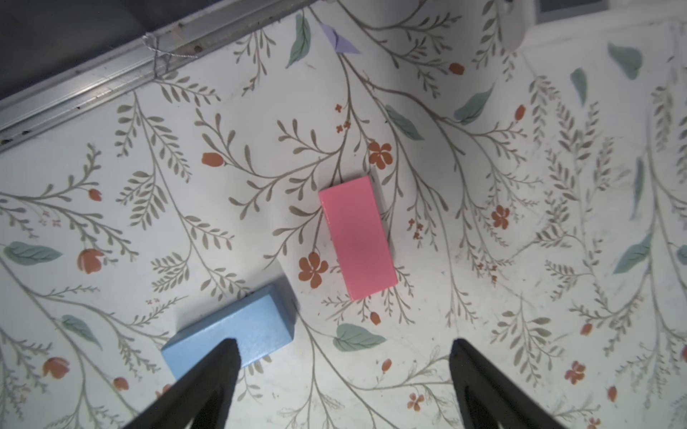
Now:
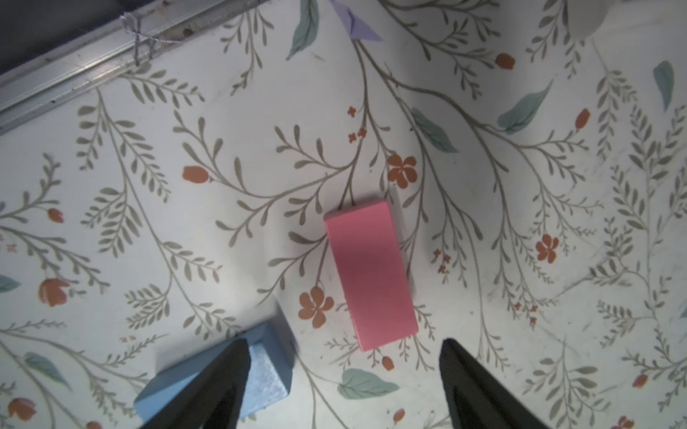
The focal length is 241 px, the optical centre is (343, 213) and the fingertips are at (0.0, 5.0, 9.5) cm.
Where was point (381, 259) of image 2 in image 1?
[366, 227]
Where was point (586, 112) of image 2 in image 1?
[522, 107]
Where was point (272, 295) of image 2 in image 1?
[276, 260]
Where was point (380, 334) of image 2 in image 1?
[367, 285]
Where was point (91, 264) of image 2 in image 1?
[123, 235]
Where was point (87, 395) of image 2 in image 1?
[115, 353]
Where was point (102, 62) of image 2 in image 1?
[124, 74]
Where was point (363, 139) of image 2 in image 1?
[348, 130]
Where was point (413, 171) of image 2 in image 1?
[389, 155]
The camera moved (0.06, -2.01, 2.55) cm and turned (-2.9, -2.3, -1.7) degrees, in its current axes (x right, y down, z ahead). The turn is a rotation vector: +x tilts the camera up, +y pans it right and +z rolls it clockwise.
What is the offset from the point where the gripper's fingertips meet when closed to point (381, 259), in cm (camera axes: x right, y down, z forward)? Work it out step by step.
Match in image 1: (366, 227)
Lens distortion: small
With the camera's turn undone = (366, 227) rotated by (2.9, 2.3, 1.7) degrees = (376, 216)
Shift in y = 216 - 259 = -43 px
Pixels from centre = 216 - 213 = 3 px
Depth = (focal length · move down - pixels from centre · move ahead) / shift = (241 · (-2.01) - 3 · 2.55) / (-43) = (-484.41 - 7.65) / (-43) = -492.06 / (-43) = 11.4 cm
Right of the camera ≈ 1.8 cm
Down from the camera ≈ 2.0 cm
From the fingertips = (right, down, depth) - fingertips = (1.8, 2.0, 11.4) - (0.0, 5.0, 9.5) = (1.8, -3.0, 1.9) cm
Between the fingers? no
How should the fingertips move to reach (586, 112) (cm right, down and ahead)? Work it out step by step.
Match in image 1: (522, 107)
Lens distortion: small
With the camera's turn undone = (522, 107) rotated by (2.9, 2.3, 1.7) degrees = (546, 94)
Shift in x = 546 - 586 = -40 px
Pixels from centre = 546 - 343 = 203 px
Depth = (focal length · move right - pixels from centre · move ahead) / shift = (241 · 0.06 - 203 · 2.55) / (-40) = (14.46 - 517.65) / (-40) = -503.19 / (-40) = 12.6 cm
Right of the camera ≈ 12.8 cm
Down from the camera ≈ -5.0 cm
From the fingertips = (right, down, depth) - fingertips = (12.8, -5.0, 12.6) - (0.0, 5.0, 9.5) = (12.8, -10.0, 3.1) cm
Between the fingers? no
